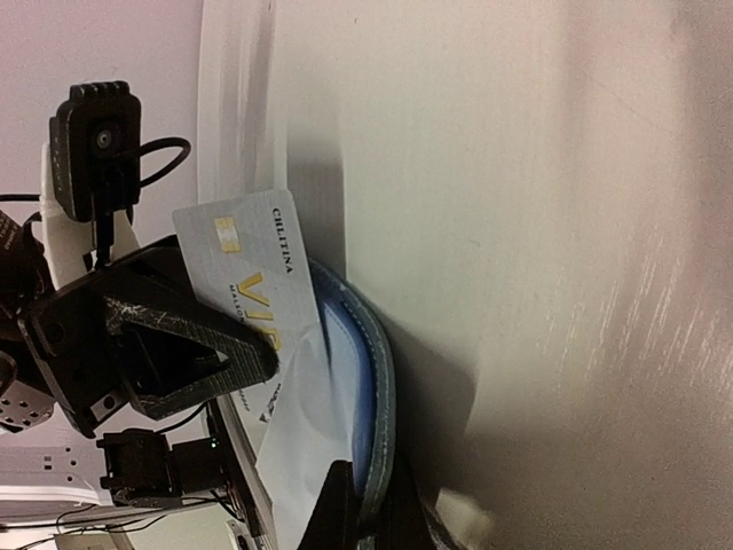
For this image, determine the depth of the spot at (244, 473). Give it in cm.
36.6 cm
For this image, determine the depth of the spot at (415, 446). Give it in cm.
8.8 cm
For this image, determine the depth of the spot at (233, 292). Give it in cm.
12.3 cm
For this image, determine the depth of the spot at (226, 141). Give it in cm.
26.3 cm
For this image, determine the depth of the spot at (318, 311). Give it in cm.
11.2 cm
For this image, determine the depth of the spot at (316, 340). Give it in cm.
11.4 cm
